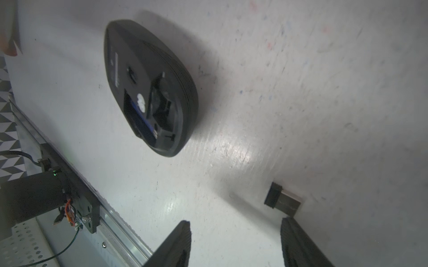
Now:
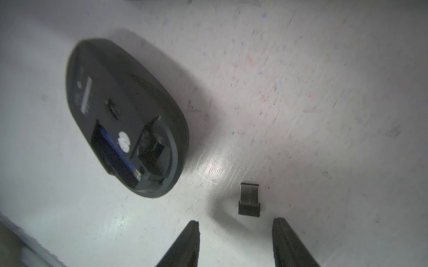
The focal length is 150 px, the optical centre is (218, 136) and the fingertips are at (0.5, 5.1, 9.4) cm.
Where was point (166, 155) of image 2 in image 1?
[173, 110]
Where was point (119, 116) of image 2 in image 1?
[136, 80]
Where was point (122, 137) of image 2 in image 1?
[139, 99]
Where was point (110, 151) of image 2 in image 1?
[137, 118]
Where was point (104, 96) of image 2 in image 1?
[125, 65]
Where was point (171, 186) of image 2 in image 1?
[183, 144]
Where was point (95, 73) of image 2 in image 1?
[118, 47]
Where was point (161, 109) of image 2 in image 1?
[164, 66]
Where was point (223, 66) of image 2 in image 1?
[227, 21]
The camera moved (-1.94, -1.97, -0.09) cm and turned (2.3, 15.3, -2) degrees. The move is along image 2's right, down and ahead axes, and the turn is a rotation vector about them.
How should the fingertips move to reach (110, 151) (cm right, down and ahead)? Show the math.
Same point in image 1: (137, 118)
Lens distortion: small
Corrected for the turn = (137, 118) rotated by (-2.3, -15.3, 2) degrees = (76, 117)
Shift in x = 76 − 110 = -34 px
Pixels from centre = 76 − 218 = -142 px
Depth = (focal length × move right − pixels from centre × move ahead) / shift = (150 × (-1.94) − (-142) × (-0.09)) / (-34) = (-291 − 12.78) / (-34) = -303.78 / (-34) = 8.9 cm
Right of the camera = (x − centre x) × depth / focal length = (110 − 218) × 8.9 / 150 = -6.4 cm
Down from the camera = (y − centre y) × depth / focal length = (151 − 136) × 8.9 / 150 = 0.9 cm
From the fingertips = (right, down, depth) − fingertips = (-6.4, 0.9, 8.9) − (0.5, 5.1, 9.4) = (-6.9, -4.2, -0.5) cm
Between the fingers? no
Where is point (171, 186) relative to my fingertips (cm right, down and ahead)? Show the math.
Same point in image 1: (183, 144)
Lens distortion: small
Corrected for the turn = (183, 144) rotated by (-2.3, -15.3, 2) degrees = (136, 149)
Shift in y = 149 − 186 = -37 px
Pixels from centre = 149 − 136 = 13 px
Depth = (focal length × move down − pixels from centre × move ahead) / shift = (150 × (-1.97) − 13 × (-0.09)) / (-37) = (-295.5 − (-1.17)) / (-37) = -294.33 / (-37) = 8.0 cm
Right of the camera ≈ -2.5 cm
Down from the camera ≈ 2.5 cm
From the fingertips = (right, down, depth) − fingertips = (-2.5, 2.5, 8.0) − (0.5, 5.1, 9.4) = (-3.0, -2.6, -1.4) cm
Between the fingers? no
